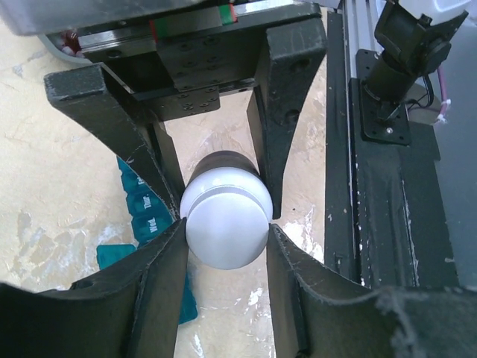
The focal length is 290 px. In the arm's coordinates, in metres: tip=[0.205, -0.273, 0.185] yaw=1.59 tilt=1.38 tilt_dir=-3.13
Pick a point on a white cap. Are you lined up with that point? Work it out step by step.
White cap: pixel (226, 218)
Going straight down, the gripper lands at: (227, 229)
Error right in the picture ≈ -0.001 m
Error up in the picture ≈ -0.002 m
Picture right, in the arm's axes = (cos(yaw), sin(yaw)) = (cos(1.59), sin(1.59)) = (-0.019, 1.000)
Picture up, in the arm's axes = (-sin(yaw), cos(yaw)) = (-1.000, -0.019)
Move = error right · picture right + error up · picture up = -0.001 · (-0.019, 1.000) + (-0.002) · (-1.000, -0.019) = (0.002, -0.001) m
Target = tip + move = (0.205, -0.273) + (0.002, -0.001) = (0.207, -0.274) m
Length of the move = √(0.002² + (-0.001)²) = 0.002 m
Lined up (within 0.02 m)? 0.002 < 0.02, so yes
